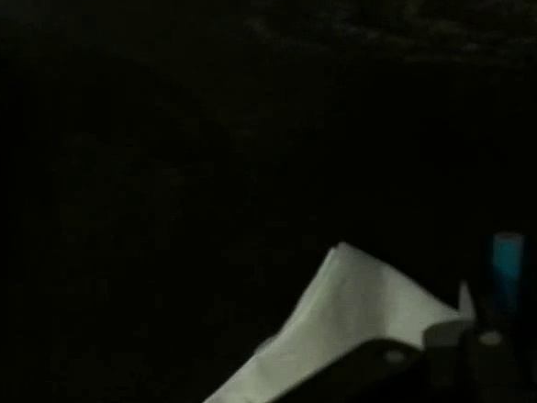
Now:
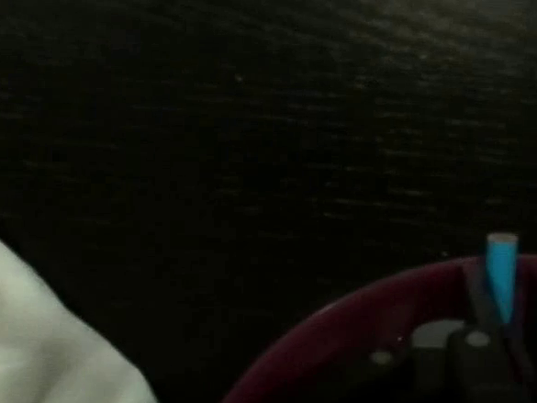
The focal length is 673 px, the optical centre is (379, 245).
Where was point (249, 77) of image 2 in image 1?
out of view
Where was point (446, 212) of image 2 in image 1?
out of view
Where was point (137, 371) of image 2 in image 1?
hidden
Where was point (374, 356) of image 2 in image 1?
on the gripper
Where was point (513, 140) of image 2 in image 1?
out of view
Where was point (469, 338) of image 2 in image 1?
on the gripper
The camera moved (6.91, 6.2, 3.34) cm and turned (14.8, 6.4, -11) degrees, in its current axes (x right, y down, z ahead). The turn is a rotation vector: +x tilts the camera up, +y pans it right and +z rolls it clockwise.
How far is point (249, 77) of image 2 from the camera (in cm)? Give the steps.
Match in image 1: out of view, so can't triangulate
Estimated depth: about 17.8 cm
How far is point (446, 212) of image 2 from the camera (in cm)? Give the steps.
Match in image 1: out of view, so can't triangulate
Estimated depth: about 19.0 cm
